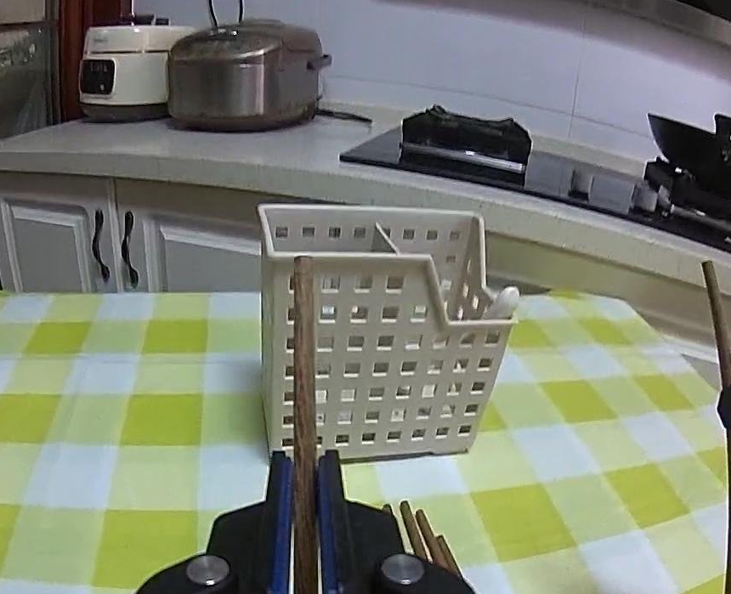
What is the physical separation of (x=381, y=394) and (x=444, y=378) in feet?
0.132

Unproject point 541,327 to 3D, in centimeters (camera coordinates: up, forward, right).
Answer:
(-3.0, 54.8, 19.2)

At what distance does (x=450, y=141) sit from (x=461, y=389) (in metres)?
0.608

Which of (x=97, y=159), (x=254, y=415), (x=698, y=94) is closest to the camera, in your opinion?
(x=254, y=415)

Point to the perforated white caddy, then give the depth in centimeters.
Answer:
(376,368), 30.1 centimeters

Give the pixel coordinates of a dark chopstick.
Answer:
(304,376)

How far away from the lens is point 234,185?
0.704 meters

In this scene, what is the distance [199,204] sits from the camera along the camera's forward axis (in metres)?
0.756

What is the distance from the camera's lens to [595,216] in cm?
63.8

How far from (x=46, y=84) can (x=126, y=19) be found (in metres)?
0.414

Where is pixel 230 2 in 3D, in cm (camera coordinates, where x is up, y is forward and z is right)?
(76.0, 115.7, -31.8)

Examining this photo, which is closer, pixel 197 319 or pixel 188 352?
pixel 188 352

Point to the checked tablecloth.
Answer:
(11, 461)

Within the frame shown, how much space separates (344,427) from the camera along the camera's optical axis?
316mm

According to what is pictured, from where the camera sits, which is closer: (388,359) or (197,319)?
(388,359)

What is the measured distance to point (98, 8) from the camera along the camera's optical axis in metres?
1.173

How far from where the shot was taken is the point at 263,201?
28.59 inches

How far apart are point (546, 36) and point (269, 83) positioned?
626mm

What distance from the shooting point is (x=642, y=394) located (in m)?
0.450

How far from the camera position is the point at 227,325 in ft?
1.564
